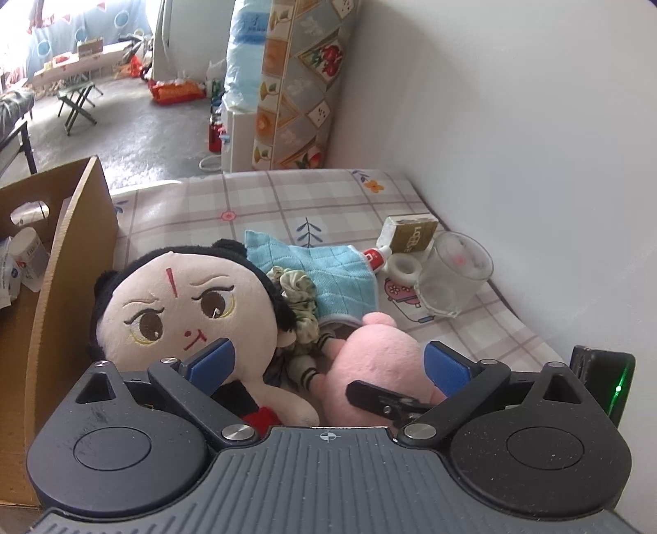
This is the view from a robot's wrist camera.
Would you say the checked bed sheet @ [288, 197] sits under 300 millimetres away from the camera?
No
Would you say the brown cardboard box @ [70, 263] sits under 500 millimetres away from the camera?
Yes
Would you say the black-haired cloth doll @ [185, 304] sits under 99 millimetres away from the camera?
No
